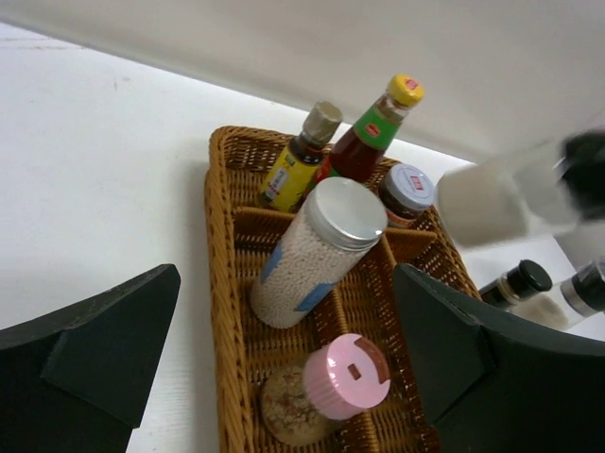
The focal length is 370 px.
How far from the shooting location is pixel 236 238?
379mm

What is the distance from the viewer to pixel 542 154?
0.244 metres

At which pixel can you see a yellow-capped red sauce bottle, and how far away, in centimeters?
(373,137), 35.7 centimeters

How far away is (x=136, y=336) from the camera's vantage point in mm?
113

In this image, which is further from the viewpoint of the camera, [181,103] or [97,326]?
[181,103]

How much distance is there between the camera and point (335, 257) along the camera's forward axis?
10.08 inches

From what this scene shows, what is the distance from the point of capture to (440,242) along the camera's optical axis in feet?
1.475

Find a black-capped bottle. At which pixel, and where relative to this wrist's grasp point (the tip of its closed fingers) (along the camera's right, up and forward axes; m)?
(515, 283), offset (0.254, -0.042, 0.265)

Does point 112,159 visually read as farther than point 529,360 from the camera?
Yes

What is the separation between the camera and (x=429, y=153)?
707 mm

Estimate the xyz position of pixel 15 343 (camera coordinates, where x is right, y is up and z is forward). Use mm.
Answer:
(-56, -22, 72)

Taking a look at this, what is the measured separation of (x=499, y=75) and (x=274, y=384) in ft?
2.103

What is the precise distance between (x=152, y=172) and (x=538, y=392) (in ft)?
1.346

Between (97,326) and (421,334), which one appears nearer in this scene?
(97,326)

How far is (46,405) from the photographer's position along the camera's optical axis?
0.074 metres

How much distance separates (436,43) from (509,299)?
1.333 feet

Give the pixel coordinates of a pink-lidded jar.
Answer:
[345, 377]

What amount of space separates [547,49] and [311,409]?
2.242 ft

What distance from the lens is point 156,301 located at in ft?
0.423

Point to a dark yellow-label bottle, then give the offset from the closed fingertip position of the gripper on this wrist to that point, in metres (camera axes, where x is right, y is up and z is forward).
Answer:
(299,165), offset (0.008, 0.079, 0.201)

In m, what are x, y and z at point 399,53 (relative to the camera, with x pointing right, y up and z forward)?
(0.165, 0.285, 0.583)

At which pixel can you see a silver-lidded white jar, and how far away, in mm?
(317, 249), 256 mm
